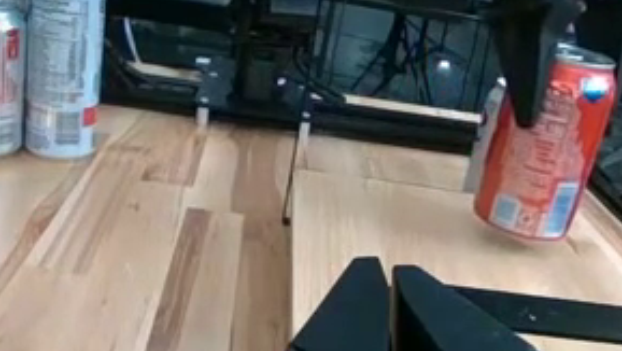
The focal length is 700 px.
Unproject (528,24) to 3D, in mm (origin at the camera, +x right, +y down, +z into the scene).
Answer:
(127, -88, 401)

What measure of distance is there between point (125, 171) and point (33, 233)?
130mm

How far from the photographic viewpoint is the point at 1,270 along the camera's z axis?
431mm

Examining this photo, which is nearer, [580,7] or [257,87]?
[580,7]

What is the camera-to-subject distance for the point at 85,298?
41.9cm

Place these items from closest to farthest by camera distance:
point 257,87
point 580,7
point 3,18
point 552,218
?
1. point 580,7
2. point 552,218
3. point 3,18
4. point 257,87

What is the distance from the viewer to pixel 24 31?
55.0 centimetres

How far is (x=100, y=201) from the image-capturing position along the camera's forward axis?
53.8 cm

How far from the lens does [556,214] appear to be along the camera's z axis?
43.8 cm

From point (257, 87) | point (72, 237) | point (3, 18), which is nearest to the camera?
point (72, 237)

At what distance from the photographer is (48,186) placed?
547 mm

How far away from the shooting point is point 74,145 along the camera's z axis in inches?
23.19

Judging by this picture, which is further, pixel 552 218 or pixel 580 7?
pixel 552 218

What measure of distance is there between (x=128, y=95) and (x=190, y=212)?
258 millimetres

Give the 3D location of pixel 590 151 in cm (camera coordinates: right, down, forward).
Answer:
(17.6, -1.5, 43.0)

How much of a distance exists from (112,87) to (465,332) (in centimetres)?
71.8

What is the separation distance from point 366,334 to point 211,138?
63.7cm

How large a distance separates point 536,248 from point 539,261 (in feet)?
0.060

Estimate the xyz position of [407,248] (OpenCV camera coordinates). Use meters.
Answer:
(0.062, 0.047, 0.445)

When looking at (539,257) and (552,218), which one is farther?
(539,257)

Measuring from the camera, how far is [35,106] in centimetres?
57.1

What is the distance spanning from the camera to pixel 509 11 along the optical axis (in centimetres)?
40.6

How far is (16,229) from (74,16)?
0.173 metres
